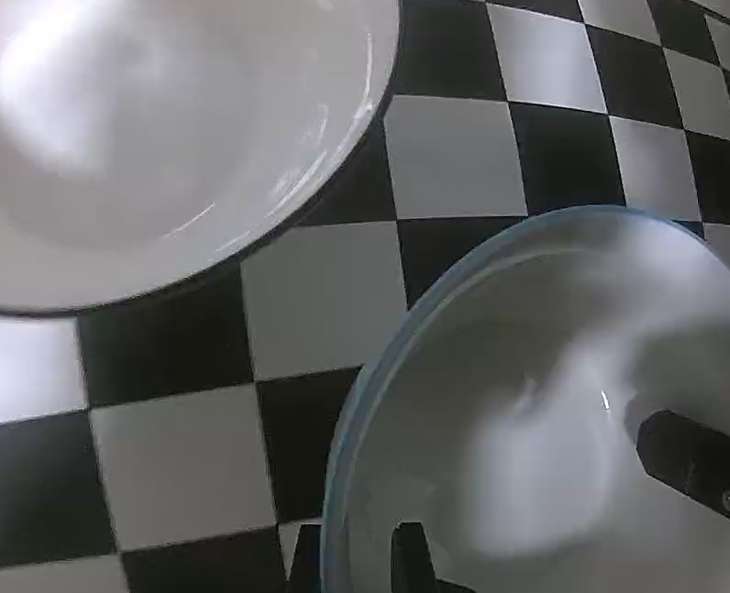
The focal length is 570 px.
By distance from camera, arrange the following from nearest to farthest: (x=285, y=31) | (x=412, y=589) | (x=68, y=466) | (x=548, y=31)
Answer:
(x=412, y=589)
(x=68, y=466)
(x=285, y=31)
(x=548, y=31)

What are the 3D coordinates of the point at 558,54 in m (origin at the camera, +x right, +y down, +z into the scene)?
(0.062, -0.081, 0.165)

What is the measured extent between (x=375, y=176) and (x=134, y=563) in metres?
0.114

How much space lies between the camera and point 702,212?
18.6cm

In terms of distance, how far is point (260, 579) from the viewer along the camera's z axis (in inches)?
5.04

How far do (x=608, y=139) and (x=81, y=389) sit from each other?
171 millimetres

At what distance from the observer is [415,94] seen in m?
0.148

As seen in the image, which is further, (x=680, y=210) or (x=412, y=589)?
(x=680, y=210)

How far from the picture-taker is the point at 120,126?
0.411ft

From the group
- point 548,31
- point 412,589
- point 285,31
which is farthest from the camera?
point 548,31

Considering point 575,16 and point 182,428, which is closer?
point 182,428

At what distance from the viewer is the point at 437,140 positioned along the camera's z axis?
14.9 centimetres

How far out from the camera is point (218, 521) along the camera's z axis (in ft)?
0.407

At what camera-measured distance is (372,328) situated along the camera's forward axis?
14.0 centimetres

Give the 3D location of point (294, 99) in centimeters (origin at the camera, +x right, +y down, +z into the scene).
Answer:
(-1.7, -5.0, 13.4)

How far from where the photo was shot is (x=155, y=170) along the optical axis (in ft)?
0.418

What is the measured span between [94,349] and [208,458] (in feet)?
0.123

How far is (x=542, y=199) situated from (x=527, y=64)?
0.144 feet

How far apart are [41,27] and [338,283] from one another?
0.354ft

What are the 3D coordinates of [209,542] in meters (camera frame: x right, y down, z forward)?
(-0.039, 0.060, 0.126)

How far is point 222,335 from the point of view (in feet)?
0.421

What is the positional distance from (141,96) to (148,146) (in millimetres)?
14

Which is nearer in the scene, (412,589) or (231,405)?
(412,589)
